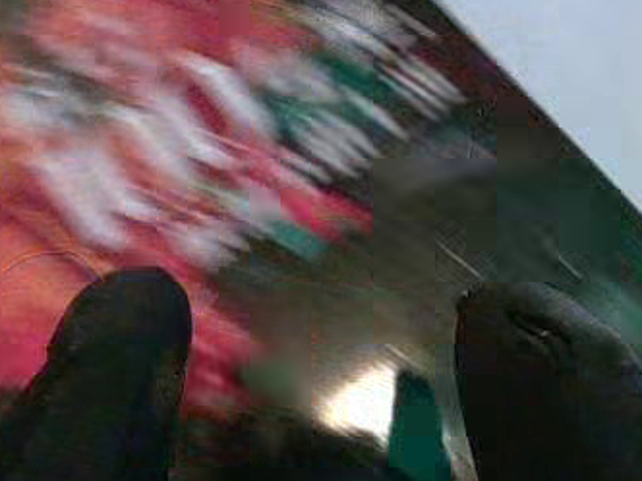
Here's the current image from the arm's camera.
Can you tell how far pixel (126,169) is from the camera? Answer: 16.2 centimetres
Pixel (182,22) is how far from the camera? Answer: 17.5 centimetres
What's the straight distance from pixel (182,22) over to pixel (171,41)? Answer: 0.6 centimetres
